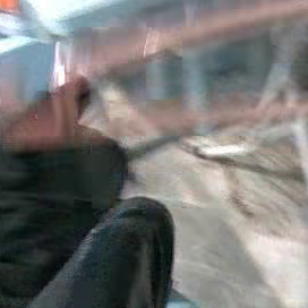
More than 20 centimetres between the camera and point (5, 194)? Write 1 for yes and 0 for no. 1
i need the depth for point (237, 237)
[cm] I'd say 108.6 centimetres.
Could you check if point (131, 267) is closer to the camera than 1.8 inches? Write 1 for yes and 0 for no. 0
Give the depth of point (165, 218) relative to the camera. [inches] 3.7 inches from the camera.
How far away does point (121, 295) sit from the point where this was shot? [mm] Its depth is about 65 millimetres.
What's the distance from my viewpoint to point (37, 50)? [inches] Approximately 23.2 inches.
